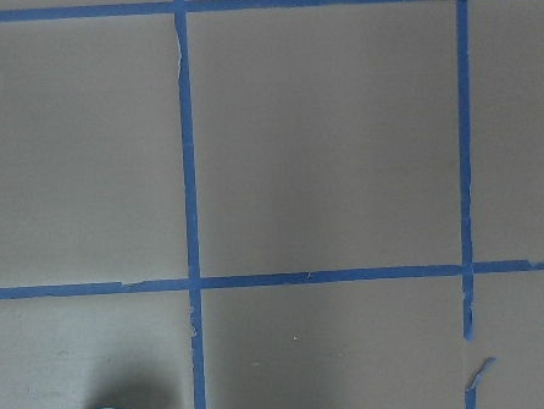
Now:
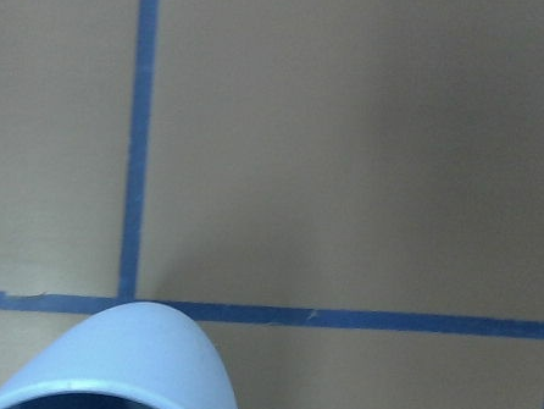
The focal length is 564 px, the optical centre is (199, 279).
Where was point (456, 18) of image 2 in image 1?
[439, 57]
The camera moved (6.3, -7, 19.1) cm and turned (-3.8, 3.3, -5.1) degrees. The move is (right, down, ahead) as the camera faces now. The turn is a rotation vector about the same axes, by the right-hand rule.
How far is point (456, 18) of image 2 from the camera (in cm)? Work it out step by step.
Match in image 1: (439, 57)
Lens distortion: small
With the camera's turn undone = (439, 57) rotated by (3.8, -3.3, 5.1) degrees = (428, 40)
Shift in x = 428 - 456 = -28 px
Pixels from centre = 428 - 199 = 229 px
Depth = (focal length × move right - pixels from centre × move ahead) / shift = (564 × 6.3 - 229 × 19.1) / (-28) = (3553.2 - 4373.9) / (-28) = -820.7 / (-28) = 29.3 cm
